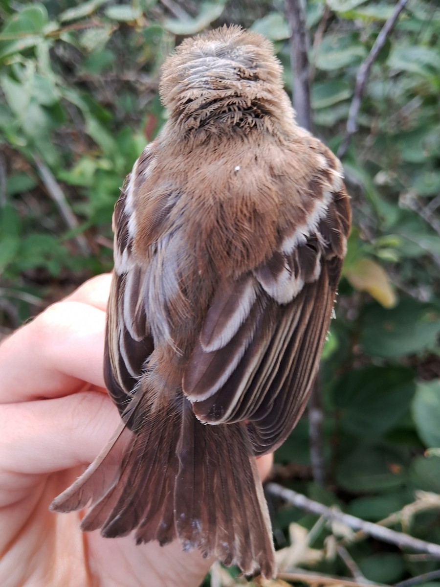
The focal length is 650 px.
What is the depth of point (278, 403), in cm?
18.1
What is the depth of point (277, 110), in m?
0.191
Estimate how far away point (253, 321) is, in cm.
17.4
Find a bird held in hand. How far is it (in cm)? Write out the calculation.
Position in the image: (216, 305)
Edges: (183, 544), (253, 34)
Apparent size = √((253 - 183)² + (544 - 34)²) = 515 px
True size ≈ 14.1 cm
Depth = focal length · true size / apparent size = 650 · 14.1 / 515 = 17.8 cm
